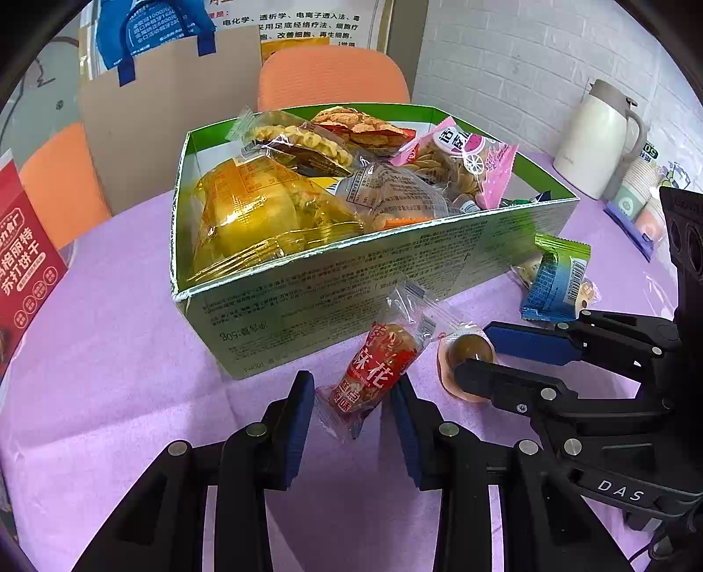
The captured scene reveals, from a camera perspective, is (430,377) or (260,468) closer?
(260,468)

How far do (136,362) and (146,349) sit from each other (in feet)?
0.035

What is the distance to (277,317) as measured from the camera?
0.099 m

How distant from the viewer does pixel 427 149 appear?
163mm

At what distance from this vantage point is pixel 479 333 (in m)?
0.141

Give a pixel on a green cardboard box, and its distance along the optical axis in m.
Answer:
[352, 282], 0.103 m

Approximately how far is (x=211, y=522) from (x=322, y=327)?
112mm

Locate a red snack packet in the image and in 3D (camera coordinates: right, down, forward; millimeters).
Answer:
[378,365], at (9, 21, 101)

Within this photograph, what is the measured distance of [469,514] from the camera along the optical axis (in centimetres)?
4.4

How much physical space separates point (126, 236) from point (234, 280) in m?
0.218

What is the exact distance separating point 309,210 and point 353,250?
32mm

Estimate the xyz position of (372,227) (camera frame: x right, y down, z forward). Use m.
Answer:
(0.007, -0.032, 0.102)

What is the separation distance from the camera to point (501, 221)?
0.390ft

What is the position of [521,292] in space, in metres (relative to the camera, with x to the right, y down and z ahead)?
(0.127, -0.013, 0.176)

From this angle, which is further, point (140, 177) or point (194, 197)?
point (140, 177)

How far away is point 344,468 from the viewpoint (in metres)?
0.106

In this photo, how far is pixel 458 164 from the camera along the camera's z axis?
0.153 meters

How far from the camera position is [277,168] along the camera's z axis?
10.5 centimetres

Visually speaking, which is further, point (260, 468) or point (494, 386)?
point (494, 386)

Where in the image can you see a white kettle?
[602,137]
